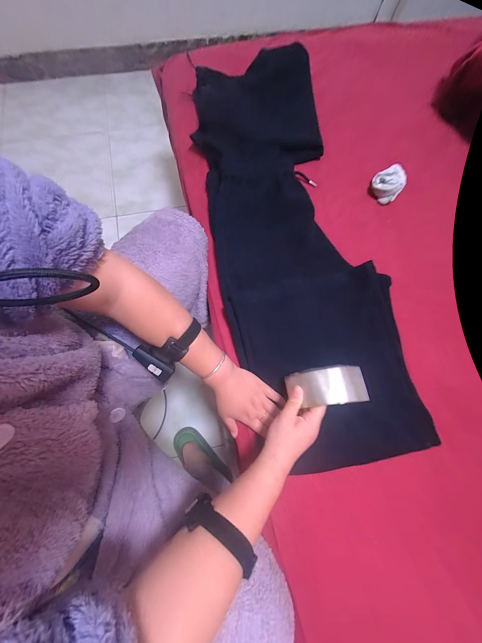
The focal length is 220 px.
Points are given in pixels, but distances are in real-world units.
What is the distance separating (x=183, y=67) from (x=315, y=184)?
398 millimetres

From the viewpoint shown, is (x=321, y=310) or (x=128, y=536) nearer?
(x=128, y=536)

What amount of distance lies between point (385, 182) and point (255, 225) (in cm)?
29.3

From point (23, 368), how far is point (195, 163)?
536 millimetres

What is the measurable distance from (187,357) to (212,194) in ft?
1.205

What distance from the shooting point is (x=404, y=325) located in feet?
1.427

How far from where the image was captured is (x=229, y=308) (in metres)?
0.452

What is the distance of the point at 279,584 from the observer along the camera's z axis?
0.334m

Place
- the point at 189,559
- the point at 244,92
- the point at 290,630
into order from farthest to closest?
1. the point at 244,92
2. the point at 290,630
3. the point at 189,559

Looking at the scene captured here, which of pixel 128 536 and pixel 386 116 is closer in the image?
pixel 128 536

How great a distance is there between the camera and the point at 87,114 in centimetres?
104.6

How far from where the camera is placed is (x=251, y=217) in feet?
1.582

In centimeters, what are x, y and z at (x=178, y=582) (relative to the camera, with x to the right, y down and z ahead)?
(-6.3, 26.2, 21.9)

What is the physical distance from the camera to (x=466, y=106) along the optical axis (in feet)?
1.719

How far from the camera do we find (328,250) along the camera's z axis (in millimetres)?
450

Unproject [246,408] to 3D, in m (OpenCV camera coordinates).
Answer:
(0.011, 0.158, 0.394)

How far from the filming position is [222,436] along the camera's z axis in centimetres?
78.6

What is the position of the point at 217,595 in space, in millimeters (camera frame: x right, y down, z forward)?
(-23, 271, 216)

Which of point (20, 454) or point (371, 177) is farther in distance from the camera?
point (371, 177)

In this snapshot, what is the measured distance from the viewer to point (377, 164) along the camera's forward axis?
53.9 cm

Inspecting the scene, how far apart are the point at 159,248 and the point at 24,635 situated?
427 millimetres

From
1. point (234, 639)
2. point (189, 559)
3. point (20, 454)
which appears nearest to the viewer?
point (20, 454)

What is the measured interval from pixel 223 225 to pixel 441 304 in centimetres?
50.5
